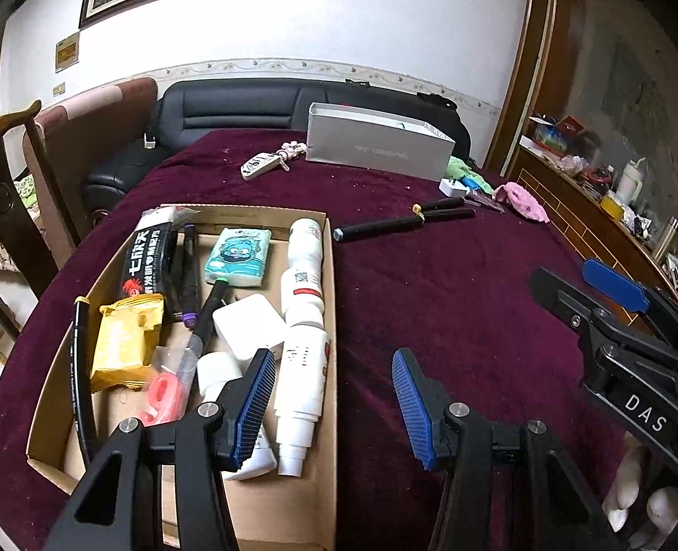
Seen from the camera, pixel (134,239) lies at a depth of 21 centimetres.
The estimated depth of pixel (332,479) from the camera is 12 centimetres.
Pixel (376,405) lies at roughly 19 centimetres from the camera.
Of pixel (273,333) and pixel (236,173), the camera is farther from pixel (236,173).
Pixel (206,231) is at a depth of 30 centimetres.
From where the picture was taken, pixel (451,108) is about 138 centimetres away.
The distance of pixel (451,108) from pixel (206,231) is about 167 centimetres.
